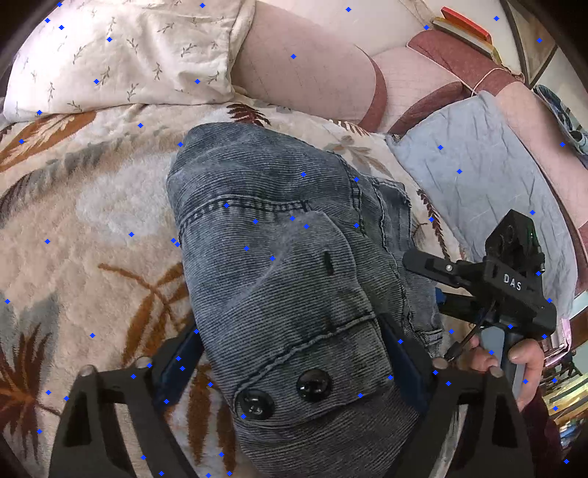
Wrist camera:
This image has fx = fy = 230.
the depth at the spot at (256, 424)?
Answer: 0.069 m
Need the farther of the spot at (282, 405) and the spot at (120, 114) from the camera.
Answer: the spot at (120, 114)
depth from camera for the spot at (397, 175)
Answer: 0.406 m
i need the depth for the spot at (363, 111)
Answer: 0.443 m
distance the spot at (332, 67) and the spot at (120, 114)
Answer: 0.392 m
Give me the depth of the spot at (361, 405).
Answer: 0.076 m
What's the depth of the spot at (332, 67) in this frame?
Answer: 0.337 m
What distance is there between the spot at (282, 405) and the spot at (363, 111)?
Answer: 0.570 m
